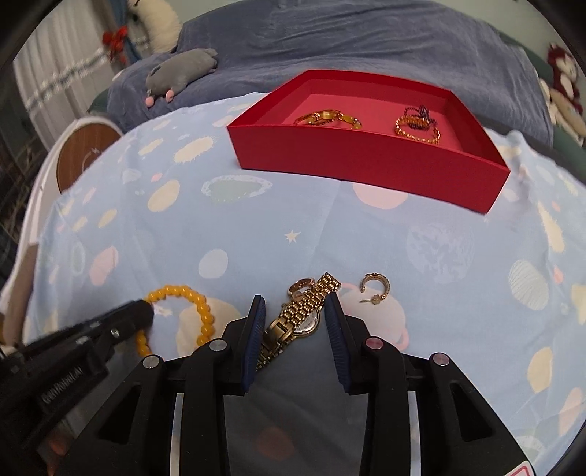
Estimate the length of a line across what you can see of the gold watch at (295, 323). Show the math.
Physical size ≈ 2.1 cm
Opposite edges: (279, 314), (312, 333)
Size in the image = √((312 - 279)² + (333 - 314)²) = 38 px
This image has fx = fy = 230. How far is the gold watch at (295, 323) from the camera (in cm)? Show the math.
Distance from the camera = focal length × physical size / size in the image = 230 × 2.1 / 38 = 12.7 cm
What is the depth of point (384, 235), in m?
0.148
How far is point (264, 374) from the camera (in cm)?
10.6
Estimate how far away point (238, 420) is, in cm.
9.1
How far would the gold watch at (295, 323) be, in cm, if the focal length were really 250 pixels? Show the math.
Distance from the camera = focal length × physical size / size in the image = 250 × 2.1 / 38 = 13.8 cm
